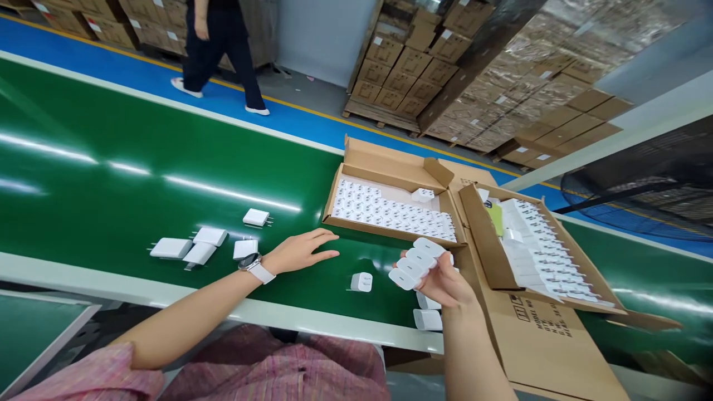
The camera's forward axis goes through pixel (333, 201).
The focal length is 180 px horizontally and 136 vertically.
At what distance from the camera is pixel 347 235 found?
18.06 inches

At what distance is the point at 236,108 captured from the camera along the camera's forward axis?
1.92m

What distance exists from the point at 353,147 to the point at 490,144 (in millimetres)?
3122

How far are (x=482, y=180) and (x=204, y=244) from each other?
92.7cm

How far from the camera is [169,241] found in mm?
332

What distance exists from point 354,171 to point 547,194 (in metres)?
2.48

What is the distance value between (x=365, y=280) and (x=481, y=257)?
1.037 feet

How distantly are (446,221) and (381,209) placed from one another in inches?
8.34

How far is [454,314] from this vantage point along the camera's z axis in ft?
0.93

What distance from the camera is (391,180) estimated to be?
60.0 cm

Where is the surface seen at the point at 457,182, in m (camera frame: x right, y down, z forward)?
(0.447, -0.093, 0.640)

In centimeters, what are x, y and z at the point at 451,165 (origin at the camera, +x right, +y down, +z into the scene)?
(45.9, -18.9, 69.3)

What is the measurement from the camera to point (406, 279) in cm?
29.1

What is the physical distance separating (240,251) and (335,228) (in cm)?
21.9

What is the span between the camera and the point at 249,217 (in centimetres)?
40.0

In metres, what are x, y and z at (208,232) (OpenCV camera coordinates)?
(-0.252, 0.082, 0.356)

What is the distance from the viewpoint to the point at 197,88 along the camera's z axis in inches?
70.13

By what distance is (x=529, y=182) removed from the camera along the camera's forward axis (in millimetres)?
645
